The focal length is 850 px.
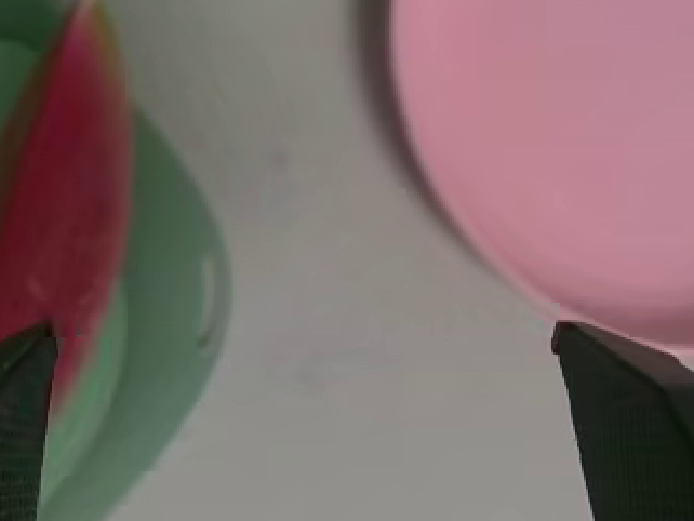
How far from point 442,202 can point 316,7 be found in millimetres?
76

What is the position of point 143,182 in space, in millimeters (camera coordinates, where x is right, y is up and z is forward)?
(-64, 24, 262)

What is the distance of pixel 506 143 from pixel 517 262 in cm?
4.0

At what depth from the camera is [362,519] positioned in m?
0.27

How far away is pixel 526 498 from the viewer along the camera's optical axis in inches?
11.24

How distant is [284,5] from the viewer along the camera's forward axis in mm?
282

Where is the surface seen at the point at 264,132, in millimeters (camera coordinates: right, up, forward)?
(-27, 41, 275)

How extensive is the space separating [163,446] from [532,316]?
12.9cm

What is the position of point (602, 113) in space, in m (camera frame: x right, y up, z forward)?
(0.085, 0.049, 0.303)

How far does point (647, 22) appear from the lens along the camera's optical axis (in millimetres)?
311

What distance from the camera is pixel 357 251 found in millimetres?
279

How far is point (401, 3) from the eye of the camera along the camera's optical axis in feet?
0.89

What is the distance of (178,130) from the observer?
0.27 m

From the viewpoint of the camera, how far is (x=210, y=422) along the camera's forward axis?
0.854 ft

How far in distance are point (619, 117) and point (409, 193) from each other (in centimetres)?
7.8

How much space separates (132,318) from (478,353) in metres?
0.11

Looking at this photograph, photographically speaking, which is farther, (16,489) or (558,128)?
(558,128)

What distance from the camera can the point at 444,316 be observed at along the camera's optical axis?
11.21 inches

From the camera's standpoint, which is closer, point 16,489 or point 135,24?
point 16,489

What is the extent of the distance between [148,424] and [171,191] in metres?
0.07
